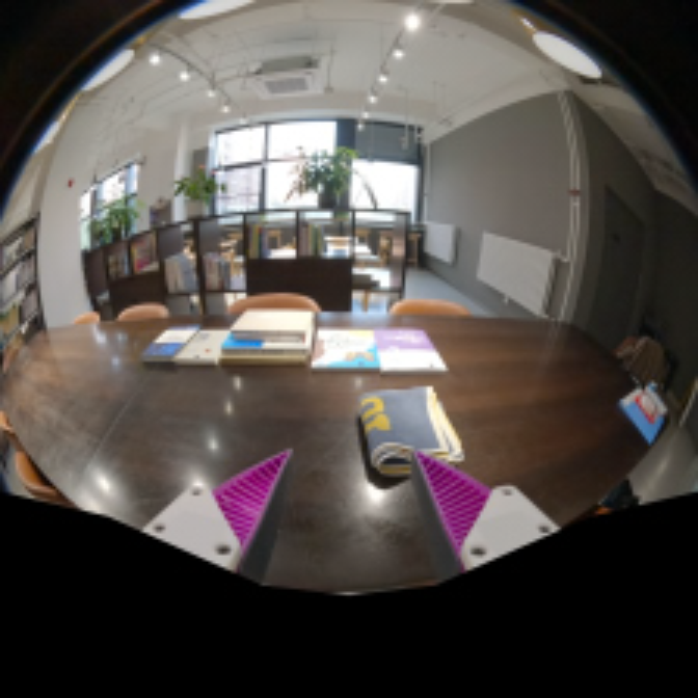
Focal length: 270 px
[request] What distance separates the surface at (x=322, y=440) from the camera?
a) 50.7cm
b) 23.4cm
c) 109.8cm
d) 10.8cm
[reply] a)
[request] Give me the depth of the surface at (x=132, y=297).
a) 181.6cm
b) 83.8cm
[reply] a)
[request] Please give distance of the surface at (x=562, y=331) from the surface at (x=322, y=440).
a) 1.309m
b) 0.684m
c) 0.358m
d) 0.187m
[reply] a)
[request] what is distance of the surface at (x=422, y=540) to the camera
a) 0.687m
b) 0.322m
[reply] b)
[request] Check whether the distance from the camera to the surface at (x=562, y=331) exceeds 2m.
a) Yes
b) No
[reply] b)
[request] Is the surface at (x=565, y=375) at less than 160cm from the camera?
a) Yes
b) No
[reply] a)
